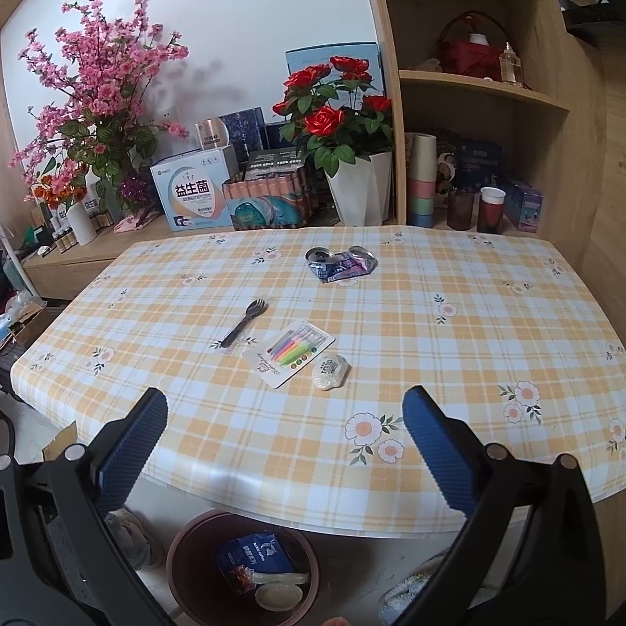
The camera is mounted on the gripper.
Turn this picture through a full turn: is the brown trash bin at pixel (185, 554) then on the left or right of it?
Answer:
Left.
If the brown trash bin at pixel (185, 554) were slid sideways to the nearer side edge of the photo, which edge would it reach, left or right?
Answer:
Left.
